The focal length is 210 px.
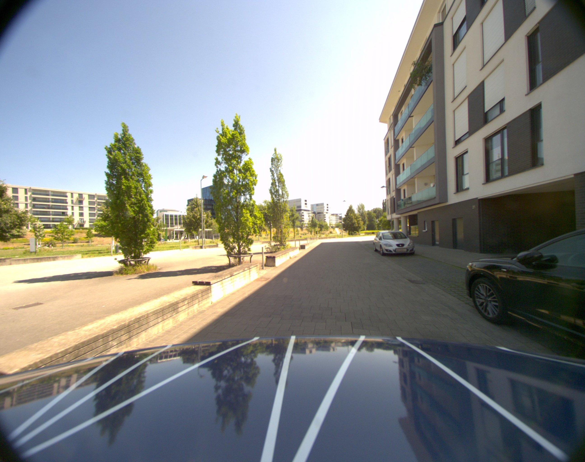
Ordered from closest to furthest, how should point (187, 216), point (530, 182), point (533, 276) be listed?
point (533, 276), point (530, 182), point (187, 216)

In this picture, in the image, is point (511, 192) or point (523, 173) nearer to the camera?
point (523, 173)

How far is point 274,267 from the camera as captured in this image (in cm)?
966

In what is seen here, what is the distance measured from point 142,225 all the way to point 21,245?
89.4m

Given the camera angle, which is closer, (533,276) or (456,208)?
(533,276)

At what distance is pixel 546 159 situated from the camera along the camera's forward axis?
7209mm

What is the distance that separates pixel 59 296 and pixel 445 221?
2005 cm

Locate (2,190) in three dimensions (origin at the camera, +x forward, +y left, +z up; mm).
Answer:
(14124, 20029, 2924)

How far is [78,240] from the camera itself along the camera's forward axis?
2763 inches

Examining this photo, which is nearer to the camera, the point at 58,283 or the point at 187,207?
the point at 58,283

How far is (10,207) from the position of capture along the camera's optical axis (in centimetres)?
1481

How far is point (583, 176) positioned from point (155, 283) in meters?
14.6

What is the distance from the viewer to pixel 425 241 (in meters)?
17.7

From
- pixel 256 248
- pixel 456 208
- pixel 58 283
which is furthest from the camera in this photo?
pixel 256 248

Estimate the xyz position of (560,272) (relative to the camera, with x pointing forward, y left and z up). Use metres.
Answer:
(2.44, -3.16, -0.46)

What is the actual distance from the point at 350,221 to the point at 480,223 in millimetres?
41600

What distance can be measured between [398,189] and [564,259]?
77.9 feet

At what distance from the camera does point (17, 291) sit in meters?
7.44

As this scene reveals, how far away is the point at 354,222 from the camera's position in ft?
171

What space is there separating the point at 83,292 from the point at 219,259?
7038 mm

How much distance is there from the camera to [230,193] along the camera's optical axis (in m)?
8.86

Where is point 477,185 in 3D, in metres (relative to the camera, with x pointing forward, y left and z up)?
(10.86, -9.70, 2.51)

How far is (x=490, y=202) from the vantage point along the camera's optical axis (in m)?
10.7
